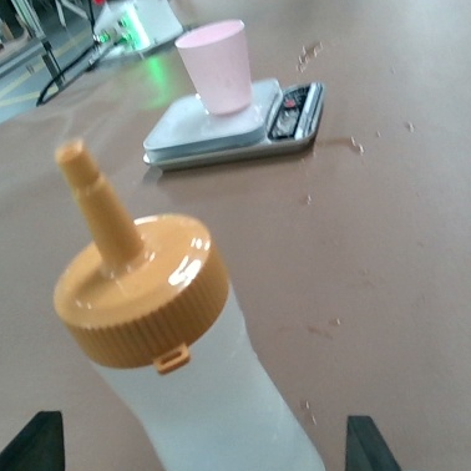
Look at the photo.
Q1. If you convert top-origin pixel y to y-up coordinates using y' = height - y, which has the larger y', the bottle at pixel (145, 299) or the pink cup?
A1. the pink cup

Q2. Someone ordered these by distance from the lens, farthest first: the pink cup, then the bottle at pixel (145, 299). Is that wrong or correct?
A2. correct

